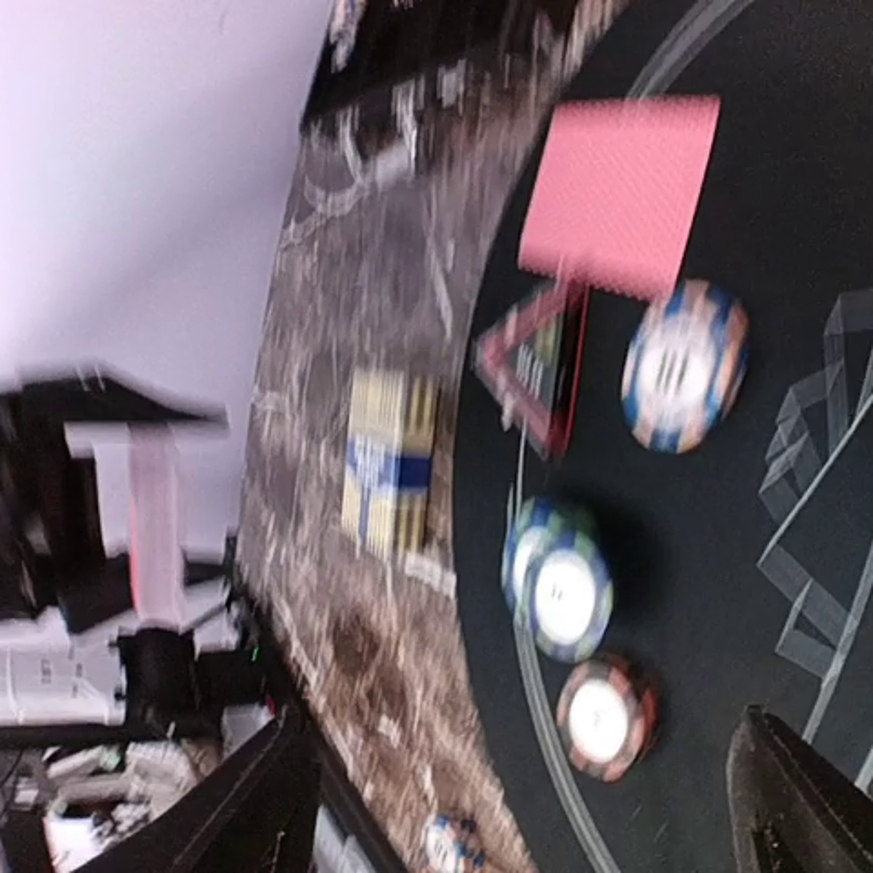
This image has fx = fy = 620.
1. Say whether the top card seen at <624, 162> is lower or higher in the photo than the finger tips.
The top card seen at <624, 162> is higher in the photo.
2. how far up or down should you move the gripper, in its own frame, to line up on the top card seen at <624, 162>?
The TCP, moving up or down in gripper coordinates to center on the top card seen at <624, 162>, needs to go 8.7 centimeters up.
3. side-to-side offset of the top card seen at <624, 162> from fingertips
Taken left-right from the claw, the top card seen at <624, 162> is located 3.7 centimeters to the right.
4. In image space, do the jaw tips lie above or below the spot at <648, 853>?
The jaw tips appear above the spot at <648, 853> in the photo.
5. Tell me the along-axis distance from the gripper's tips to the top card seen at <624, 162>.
The gripper's remaining advance to be level with the top card seen at <624, 162> is 17.2 centimeters.
